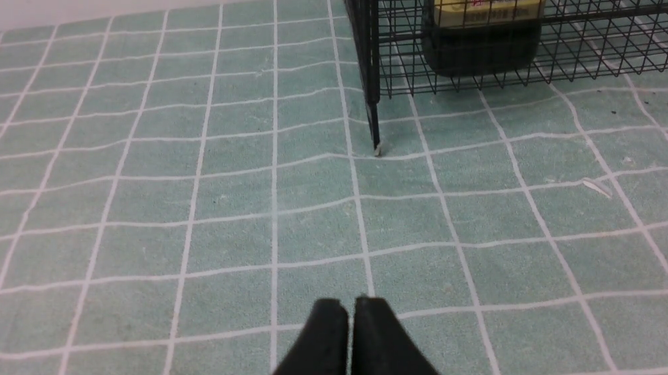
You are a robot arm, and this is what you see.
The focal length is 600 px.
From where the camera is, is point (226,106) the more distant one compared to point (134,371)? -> yes
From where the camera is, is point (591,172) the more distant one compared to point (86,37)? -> no
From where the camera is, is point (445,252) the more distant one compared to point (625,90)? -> no
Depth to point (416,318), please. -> 0.280 m
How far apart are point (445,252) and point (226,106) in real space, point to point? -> 0.200 m
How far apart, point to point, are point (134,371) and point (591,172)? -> 0.273 m
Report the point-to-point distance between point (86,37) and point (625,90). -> 0.430 m
